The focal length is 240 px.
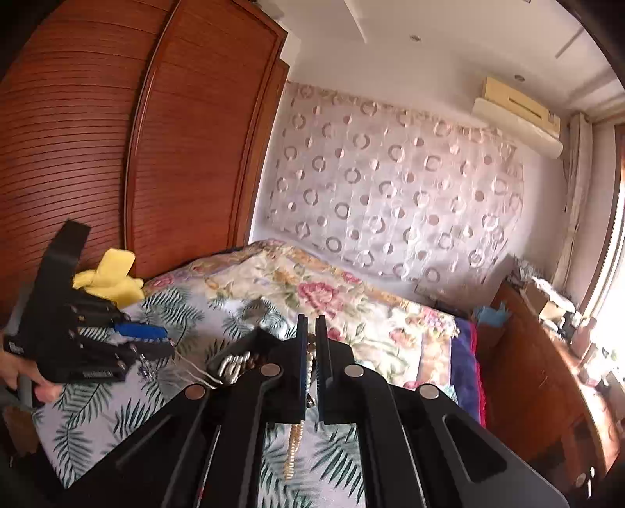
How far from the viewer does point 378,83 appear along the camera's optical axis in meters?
1.625

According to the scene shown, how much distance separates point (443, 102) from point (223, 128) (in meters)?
1.756

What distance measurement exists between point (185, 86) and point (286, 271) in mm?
1087

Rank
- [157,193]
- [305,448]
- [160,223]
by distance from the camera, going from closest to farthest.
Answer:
[305,448]
[157,193]
[160,223]

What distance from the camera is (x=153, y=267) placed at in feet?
3.144

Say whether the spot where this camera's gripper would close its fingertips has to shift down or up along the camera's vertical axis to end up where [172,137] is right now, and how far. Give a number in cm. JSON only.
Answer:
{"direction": "up", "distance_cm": 56.5}

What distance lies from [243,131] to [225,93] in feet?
0.880

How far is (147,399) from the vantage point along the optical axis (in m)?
0.252

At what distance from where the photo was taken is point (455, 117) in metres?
1.461

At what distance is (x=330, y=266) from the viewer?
1524 millimetres

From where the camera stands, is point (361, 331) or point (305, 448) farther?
point (361, 331)

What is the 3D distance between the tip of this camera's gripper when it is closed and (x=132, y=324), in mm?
199

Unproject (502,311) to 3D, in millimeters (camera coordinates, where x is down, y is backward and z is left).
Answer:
(357, -1356, -1434)

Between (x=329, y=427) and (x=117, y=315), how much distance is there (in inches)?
12.68

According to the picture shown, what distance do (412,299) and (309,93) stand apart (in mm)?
2163

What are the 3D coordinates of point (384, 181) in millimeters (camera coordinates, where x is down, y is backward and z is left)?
(-691, -1879, -616)

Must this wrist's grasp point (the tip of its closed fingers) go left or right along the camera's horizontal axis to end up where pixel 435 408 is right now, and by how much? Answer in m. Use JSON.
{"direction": "right", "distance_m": 0.037}

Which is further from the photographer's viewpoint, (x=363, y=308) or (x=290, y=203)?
(x=290, y=203)

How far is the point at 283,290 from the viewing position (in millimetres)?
1171

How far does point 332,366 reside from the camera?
0.277 feet

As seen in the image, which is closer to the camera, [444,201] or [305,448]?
[305,448]

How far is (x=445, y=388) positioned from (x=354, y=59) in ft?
8.401

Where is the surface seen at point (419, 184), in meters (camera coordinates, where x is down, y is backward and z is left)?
(-0.657, -1.762, -0.888)

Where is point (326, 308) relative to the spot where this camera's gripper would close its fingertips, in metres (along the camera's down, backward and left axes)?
(0.173, -1.000, -0.068)

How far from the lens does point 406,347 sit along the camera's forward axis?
0.970 meters

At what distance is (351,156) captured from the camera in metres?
1.923

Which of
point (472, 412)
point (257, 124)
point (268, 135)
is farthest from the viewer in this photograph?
point (268, 135)
